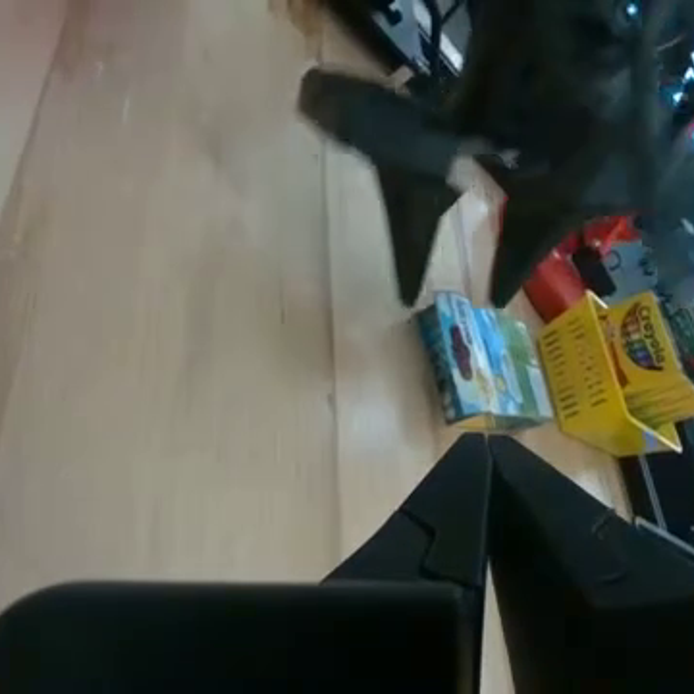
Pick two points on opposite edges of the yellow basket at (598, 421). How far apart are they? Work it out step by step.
Actual span ~ 13.0 cm
Edge pixels: (555, 319), (632, 453)
Span in the image = sqrt((632 - 555)**2 + (453 - 319)**2) = 155 px
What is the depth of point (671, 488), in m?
2.370
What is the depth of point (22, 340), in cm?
17.0
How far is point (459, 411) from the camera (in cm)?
34.3
